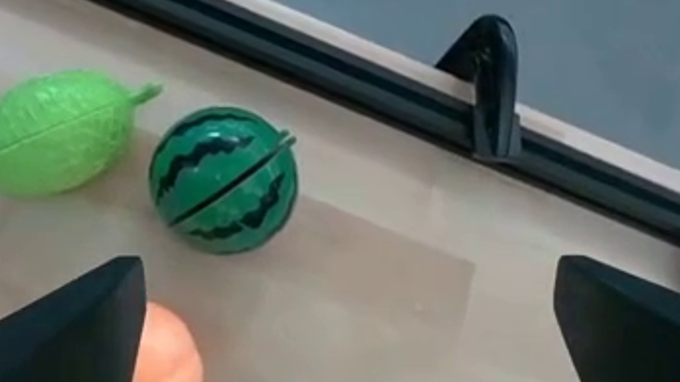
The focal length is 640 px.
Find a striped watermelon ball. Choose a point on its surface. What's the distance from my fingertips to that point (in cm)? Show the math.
Where the fingertips would meet: pixel (370, 284), depth ≈ 10.9 cm
Striped watermelon ball: pixel (223, 174), depth ≈ 24.2 cm
Forward = object depth − fingertip depth = 24.2 − 10.9 = 13.3 cm
Right of the fingertips ≈ -4.3 cm
Down from the fingertips ≈ -1.9 cm
Straight-line distance = √(forward² + right² + down²) = √(13.3² + (-4.3)² + (-1.9)²) = 14.1 cm
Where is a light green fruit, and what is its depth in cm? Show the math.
Pixel: (49, 135)
Opposite edges: (51, 74), (78, 184)
Size in pixels = √((78 − 51)² + (184 − 74)²) = 113 px
Real size ≈ 4.6 cm
Depth = focal length × real size ÷ size in pixels = 640 × 4.6 ÷ 113 = 26.1 cm
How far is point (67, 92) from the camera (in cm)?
25.8
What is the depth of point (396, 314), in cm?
29.7
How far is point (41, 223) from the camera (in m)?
0.279
